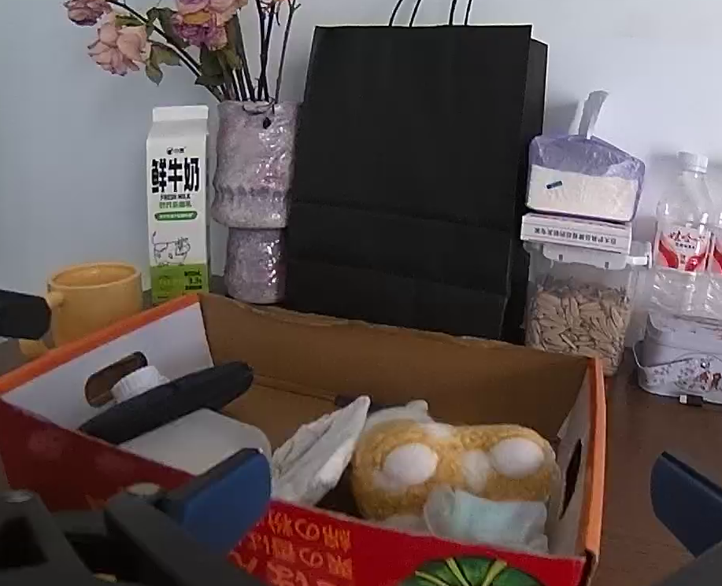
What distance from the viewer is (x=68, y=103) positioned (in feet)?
3.19

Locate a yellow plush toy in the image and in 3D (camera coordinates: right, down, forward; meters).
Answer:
(453, 466), at (0.042, 0.081, 0.264)

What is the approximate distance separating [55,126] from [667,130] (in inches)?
41.17

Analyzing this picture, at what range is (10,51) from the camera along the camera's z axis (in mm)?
1050

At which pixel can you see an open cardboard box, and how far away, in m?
(320, 336), 0.455 m

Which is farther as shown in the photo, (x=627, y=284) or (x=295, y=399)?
(x=627, y=284)

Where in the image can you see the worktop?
(640,507)

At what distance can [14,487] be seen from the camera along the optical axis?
0.31 meters

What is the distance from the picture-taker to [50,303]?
46.7cm

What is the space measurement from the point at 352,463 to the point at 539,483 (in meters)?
0.09

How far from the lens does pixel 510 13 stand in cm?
60.2

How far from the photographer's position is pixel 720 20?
49.6 centimetres

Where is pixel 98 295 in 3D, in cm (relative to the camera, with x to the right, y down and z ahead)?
(-23.7, 0.0, 48.9)

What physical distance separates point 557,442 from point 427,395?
103mm

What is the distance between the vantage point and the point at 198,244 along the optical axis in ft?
2.23

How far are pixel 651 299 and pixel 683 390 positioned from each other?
112 mm

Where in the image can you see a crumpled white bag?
(316,444)

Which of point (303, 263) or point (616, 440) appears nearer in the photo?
point (616, 440)

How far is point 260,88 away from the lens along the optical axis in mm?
634

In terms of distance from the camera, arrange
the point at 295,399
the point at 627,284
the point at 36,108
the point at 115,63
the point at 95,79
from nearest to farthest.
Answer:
the point at 295,399 < the point at 627,284 < the point at 115,63 < the point at 95,79 < the point at 36,108

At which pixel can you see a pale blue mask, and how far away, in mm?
(484, 517), 226 mm

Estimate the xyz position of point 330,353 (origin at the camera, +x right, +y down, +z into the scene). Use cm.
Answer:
(-2.4, 4.7, 45.5)
